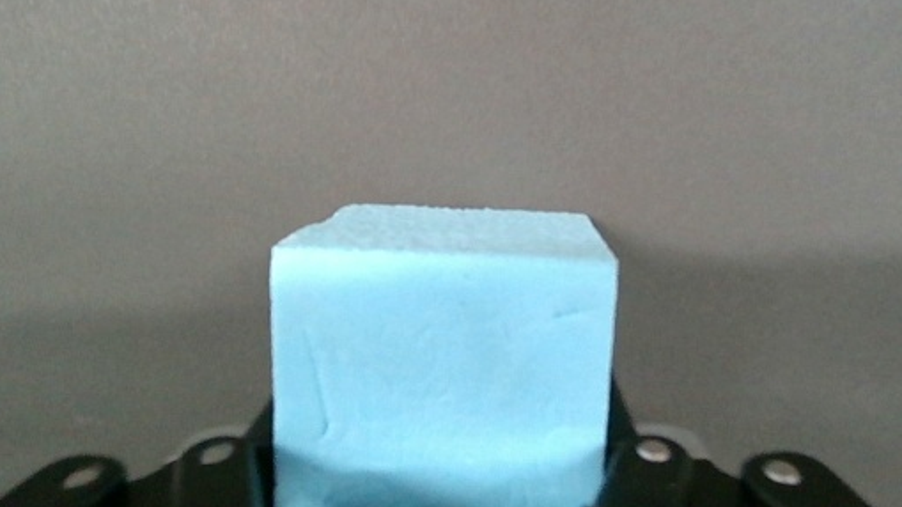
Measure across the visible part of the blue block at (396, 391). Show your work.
Physical size ≈ 5.8 cm
Opposite edges: (275, 391), (608, 391)
Size in pixels = 608 − 275 = 333 px
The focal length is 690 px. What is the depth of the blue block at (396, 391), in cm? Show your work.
Depth = focal length × physical size ÷ size in pixels = 690 × 5.8 ÷ 333 = 12.0 cm
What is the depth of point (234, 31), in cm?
16.8
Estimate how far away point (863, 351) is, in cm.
16.2
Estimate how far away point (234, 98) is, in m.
0.168
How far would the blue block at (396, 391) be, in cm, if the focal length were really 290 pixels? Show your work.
Depth = focal length × physical size ÷ size in pixels = 290 × 5.8 ÷ 333 = 5.1 cm
